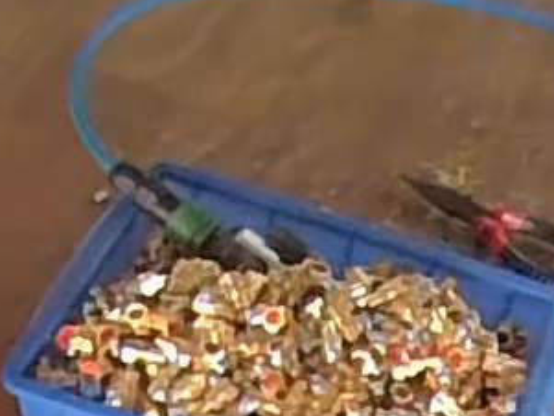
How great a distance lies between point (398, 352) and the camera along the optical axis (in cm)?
63.6

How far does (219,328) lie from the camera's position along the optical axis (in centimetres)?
62.6

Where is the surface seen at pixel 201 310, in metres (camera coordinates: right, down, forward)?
(-0.043, 0.058, 0.634)

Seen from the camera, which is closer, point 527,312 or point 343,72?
point 527,312

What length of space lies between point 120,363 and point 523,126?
455mm

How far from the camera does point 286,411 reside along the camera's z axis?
0.61m

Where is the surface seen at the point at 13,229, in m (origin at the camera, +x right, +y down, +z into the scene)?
(-0.195, 0.016, 0.835)

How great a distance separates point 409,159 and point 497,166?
0.07m

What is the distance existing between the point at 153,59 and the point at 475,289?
374mm

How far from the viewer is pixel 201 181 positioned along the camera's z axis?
0.74 meters

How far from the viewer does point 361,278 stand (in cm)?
69.7

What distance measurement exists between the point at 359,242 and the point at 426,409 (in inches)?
5.26

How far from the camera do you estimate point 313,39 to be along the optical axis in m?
1.03

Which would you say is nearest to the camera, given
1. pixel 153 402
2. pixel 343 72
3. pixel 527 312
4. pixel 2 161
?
pixel 153 402

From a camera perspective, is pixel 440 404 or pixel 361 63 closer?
pixel 440 404

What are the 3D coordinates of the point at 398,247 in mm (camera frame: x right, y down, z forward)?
(79, 26, 723)

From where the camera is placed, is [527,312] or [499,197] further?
[499,197]

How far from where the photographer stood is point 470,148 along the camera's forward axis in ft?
3.02

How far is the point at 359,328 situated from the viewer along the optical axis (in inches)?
25.09

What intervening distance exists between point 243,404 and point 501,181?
15.01 inches

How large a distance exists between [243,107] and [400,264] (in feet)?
0.89

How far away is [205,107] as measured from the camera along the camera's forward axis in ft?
3.04

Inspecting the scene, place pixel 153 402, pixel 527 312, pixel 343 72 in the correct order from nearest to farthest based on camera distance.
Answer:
1. pixel 153 402
2. pixel 527 312
3. pixel 343 72
